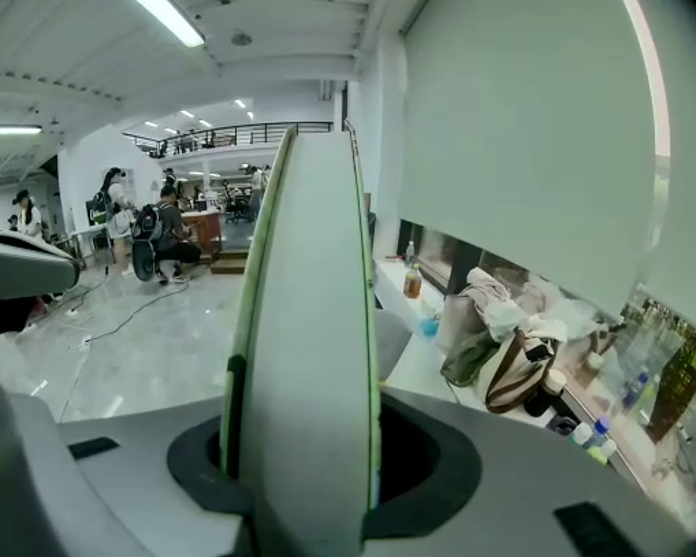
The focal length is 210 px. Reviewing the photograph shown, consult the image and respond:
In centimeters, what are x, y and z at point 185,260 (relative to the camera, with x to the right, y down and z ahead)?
(-208.7, -23.7, 218.1)

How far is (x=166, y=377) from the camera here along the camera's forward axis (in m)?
0.912

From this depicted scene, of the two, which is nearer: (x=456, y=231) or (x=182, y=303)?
(x=456, y=231)

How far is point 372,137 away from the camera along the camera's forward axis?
185.7 centimetres

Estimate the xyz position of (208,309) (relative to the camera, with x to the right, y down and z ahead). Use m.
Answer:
(-1.289, 0.296, 1.649)

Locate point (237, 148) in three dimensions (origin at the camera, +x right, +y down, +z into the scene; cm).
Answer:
(-333.7, -408.4, 522.3)

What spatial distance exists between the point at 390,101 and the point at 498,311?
1888mm

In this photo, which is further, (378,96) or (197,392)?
(378,96)

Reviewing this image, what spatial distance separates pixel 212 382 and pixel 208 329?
58.8 cm

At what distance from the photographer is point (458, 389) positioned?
0.675 metres

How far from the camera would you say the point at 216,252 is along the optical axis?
2680 millimetres

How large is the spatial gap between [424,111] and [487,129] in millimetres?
719

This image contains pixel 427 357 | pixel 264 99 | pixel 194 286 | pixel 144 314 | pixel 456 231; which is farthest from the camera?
pixel 264 99

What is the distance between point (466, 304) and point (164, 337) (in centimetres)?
197.4

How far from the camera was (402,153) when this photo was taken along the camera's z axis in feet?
5.497

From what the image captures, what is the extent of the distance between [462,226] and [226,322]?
5.916 ft

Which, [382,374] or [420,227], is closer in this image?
[382,374]

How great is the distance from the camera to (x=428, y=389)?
72.3 centimetres

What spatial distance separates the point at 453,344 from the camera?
771mm

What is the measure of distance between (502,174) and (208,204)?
6.333 meters

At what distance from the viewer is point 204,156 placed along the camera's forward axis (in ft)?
16.355

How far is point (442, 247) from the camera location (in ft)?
5.836

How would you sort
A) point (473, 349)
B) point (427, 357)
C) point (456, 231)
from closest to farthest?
point (473, 349), point (427, 357), point (456, 231)
